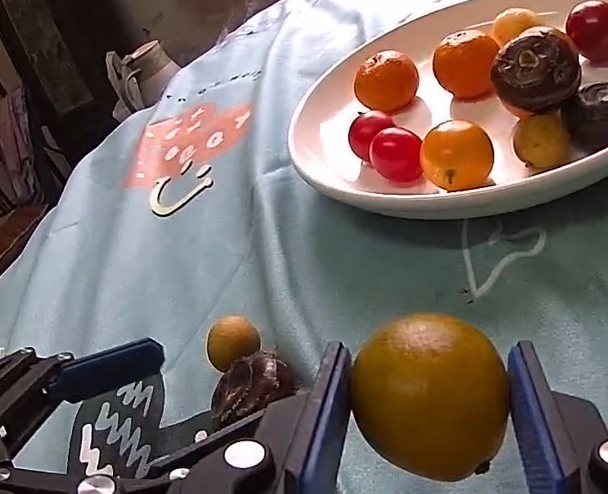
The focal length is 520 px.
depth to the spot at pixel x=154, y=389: 0.263 m.
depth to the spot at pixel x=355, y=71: 0.370 m.
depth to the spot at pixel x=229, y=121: 0.451 m.
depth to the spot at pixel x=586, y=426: 0.080 m.
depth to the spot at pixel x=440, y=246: 0.233 m.
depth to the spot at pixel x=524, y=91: 0.215 m.
